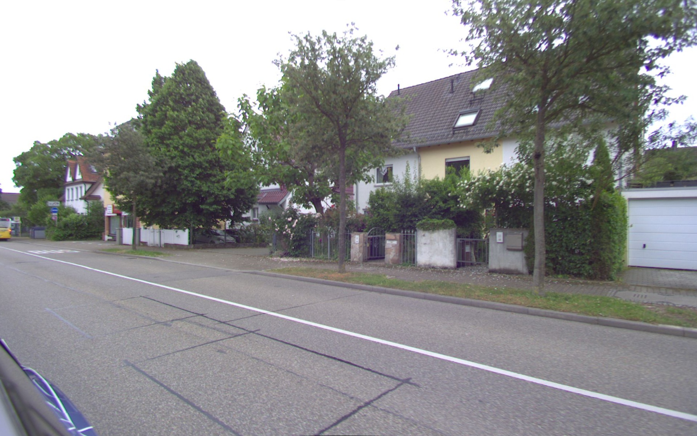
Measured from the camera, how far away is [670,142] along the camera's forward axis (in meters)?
7.09

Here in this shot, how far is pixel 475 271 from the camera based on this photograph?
1011 cm

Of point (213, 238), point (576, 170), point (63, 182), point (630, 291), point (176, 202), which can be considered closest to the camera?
point (630, 291)

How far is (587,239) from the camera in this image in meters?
8.65

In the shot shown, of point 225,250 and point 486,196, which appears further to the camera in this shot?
point 225,250

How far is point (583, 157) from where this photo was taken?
29.8 ft

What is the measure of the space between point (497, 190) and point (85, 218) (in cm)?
4603

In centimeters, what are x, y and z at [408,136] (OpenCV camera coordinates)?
(167, -198, 922)

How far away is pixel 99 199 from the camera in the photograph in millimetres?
42668

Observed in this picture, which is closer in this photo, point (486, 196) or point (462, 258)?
point (486, 196)

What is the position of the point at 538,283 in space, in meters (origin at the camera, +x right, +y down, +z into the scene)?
(4.41, 1.47, 8.16)

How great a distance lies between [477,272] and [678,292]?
412 centimetres

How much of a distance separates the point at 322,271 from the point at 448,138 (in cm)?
1246

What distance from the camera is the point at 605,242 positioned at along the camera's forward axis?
27.8 feet

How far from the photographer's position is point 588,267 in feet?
28.5

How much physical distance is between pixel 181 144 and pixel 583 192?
1966cm

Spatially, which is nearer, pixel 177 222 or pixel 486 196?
pixel 486 196

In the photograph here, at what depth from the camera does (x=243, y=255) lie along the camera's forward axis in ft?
57.5

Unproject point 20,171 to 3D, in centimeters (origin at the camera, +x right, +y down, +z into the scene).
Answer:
(-4533, -613, 5082)

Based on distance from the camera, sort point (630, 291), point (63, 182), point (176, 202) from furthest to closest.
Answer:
point (63, 182) → point (176, 202) → point (630, 291)

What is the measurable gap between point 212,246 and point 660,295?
21.1 meters

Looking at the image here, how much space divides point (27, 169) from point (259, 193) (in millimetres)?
47764

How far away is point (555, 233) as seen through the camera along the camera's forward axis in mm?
9498
